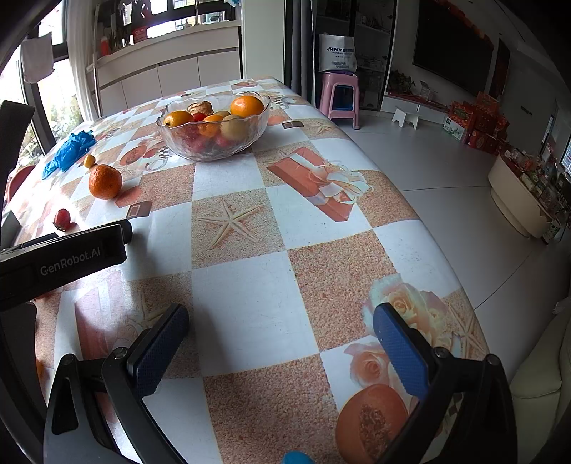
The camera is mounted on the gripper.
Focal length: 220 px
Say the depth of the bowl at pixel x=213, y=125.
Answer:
16.0 cm.
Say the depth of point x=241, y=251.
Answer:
13.9 cm.
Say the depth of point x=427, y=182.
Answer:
115.4 cm.
